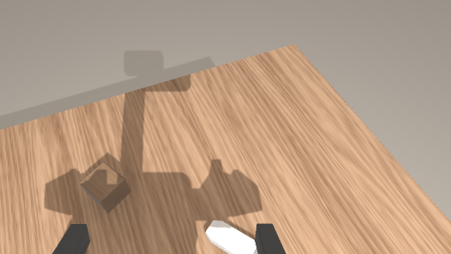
In tool terms, how much left/right and up/down until the tool tip points at the plug at (233, 242)?
A: right by 37 millimeters, up by 55 millimeters
B: left by 37 millimeters, down by 55 millimeters
C: left by 37 millimeters, up by 55 millimeters
D: right by 37 millimeters, down by 55 millimeters
D
How far to go forward till I'm level with the plug at (233, 242)?
A: 51 millimeters
B: 25 millimeters
C: 13 millimeters
D: 101 millimeters
A
is it lined up with the cube at (105, 187) within 30 millimeters or not
A: Yes
B: No
B
